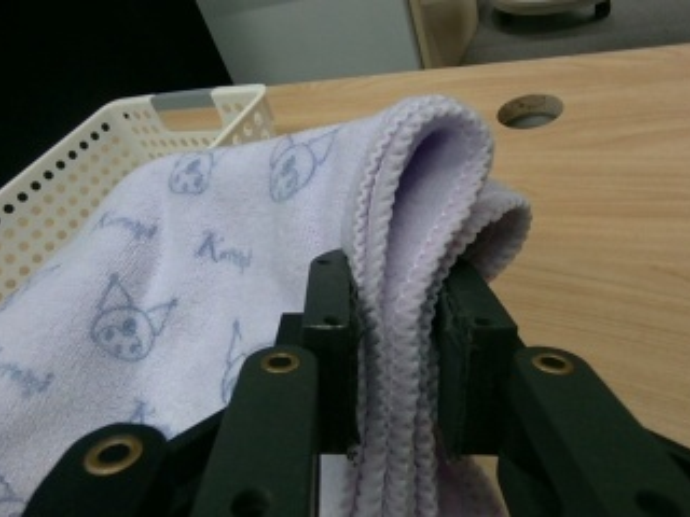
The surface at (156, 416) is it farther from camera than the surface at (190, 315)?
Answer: No.
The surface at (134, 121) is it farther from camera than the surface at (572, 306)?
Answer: Yes.
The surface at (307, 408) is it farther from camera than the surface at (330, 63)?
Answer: No.
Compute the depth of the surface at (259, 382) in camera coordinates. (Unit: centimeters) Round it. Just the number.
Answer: 7
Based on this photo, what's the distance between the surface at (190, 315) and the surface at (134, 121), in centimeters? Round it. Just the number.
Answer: 38
